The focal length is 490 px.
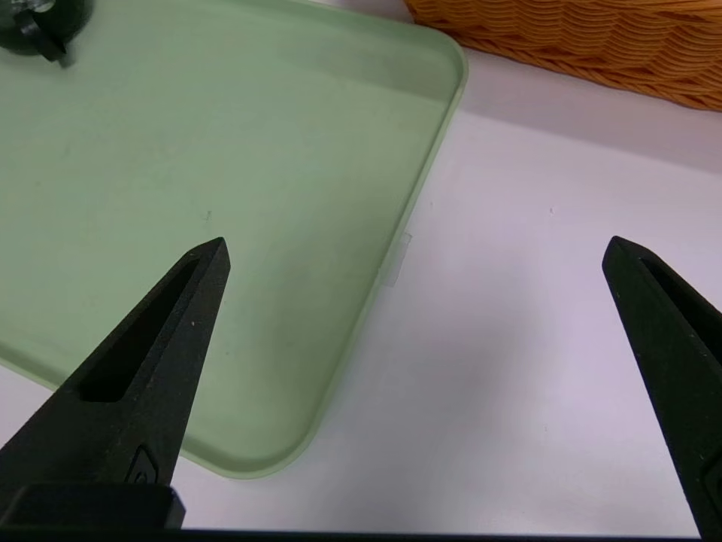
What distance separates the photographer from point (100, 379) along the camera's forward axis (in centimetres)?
7.7

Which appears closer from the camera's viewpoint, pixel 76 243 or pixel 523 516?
pixel 523 516

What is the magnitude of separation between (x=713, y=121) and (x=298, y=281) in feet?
0.794

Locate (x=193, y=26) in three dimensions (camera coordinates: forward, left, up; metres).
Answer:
(0.334, 0.114, 0.166)

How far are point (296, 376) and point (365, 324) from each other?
4.2 cm

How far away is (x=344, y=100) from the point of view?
295 millimetres

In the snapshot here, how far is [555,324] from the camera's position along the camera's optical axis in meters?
0.232

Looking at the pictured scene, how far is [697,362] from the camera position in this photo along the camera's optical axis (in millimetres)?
79

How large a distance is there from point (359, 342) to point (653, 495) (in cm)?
14.3

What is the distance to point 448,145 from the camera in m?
0.277

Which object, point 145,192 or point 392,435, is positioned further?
point 145,192

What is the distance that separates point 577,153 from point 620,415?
138 millimetres

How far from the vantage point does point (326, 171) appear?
0.915ft

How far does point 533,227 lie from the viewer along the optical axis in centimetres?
25.2

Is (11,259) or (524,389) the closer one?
(524,389)

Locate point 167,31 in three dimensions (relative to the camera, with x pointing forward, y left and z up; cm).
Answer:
(33.6, 13.2, 16.4)

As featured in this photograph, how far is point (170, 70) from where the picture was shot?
322 millimetres

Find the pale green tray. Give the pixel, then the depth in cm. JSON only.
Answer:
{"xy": [150, 189], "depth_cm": 28.9}

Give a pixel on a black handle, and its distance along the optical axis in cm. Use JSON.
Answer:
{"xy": [23, 23], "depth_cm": 30.3}
